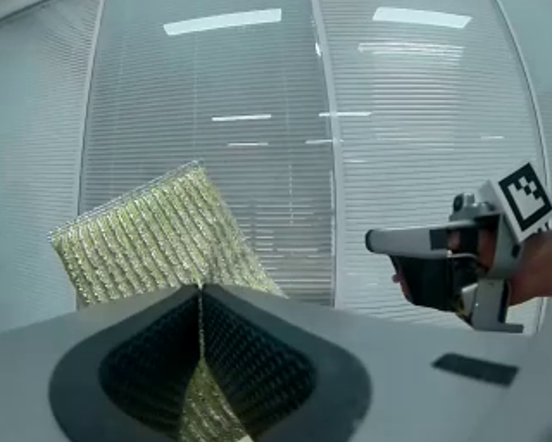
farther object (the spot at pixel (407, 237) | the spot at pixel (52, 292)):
The spot at pixel (52, 292)
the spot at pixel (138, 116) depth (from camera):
38.3 inches
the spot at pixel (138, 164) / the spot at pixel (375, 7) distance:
53.2 inches
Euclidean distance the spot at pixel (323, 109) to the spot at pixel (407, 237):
35.6 inches
